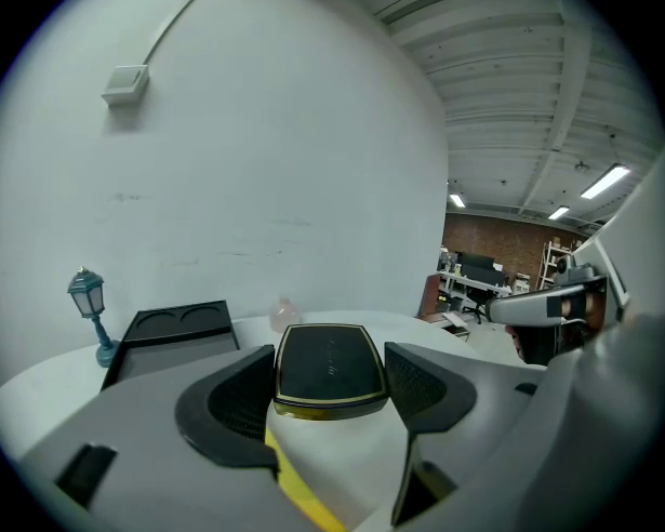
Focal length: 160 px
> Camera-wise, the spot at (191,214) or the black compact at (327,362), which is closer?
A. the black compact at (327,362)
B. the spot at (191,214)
A
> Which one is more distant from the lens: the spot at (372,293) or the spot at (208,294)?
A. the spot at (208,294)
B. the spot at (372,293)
B
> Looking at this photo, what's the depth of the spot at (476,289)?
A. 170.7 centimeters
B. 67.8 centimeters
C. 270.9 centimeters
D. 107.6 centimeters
C
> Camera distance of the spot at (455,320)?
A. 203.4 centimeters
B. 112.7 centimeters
B
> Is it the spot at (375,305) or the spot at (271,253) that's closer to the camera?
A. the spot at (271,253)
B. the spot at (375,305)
A
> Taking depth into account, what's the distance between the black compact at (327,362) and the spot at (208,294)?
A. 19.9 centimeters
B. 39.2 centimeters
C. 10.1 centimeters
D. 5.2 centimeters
B
